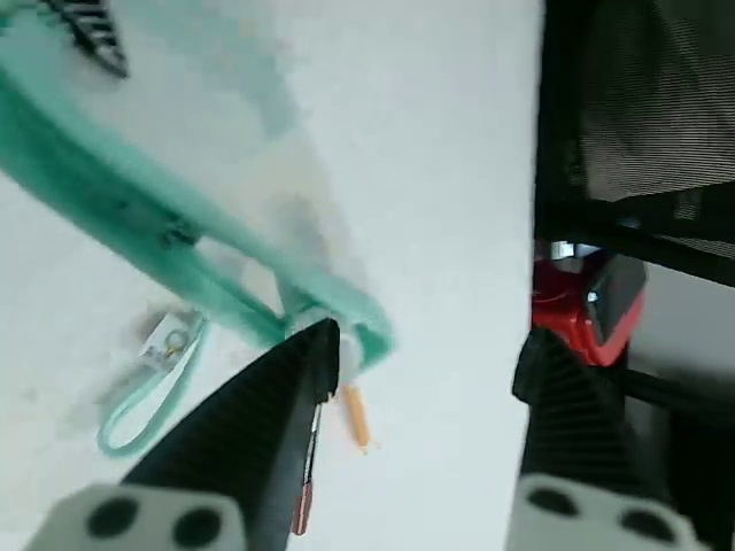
3D distance between point (161, 153) and point (548, 457) - 269 millimeters
estimated depth of point (161, 153) - 291 millimeters
point (46, 318) distance from viewpoint - 281 millimeters
